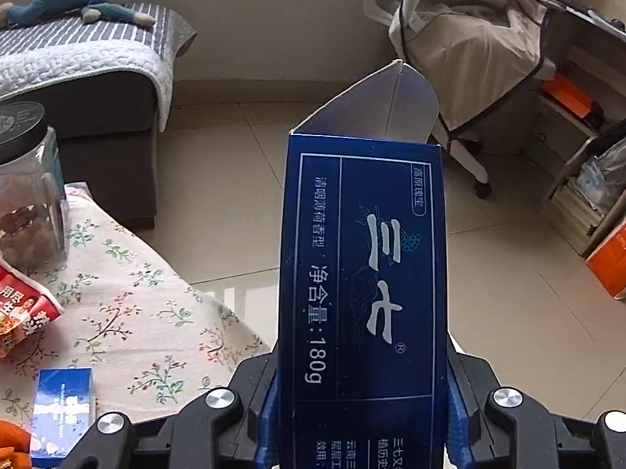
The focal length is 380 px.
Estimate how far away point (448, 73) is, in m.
0.81
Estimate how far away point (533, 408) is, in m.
0.07
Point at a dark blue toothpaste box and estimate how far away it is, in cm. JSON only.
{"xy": [363, 248], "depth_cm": 8.7}
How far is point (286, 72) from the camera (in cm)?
124.9
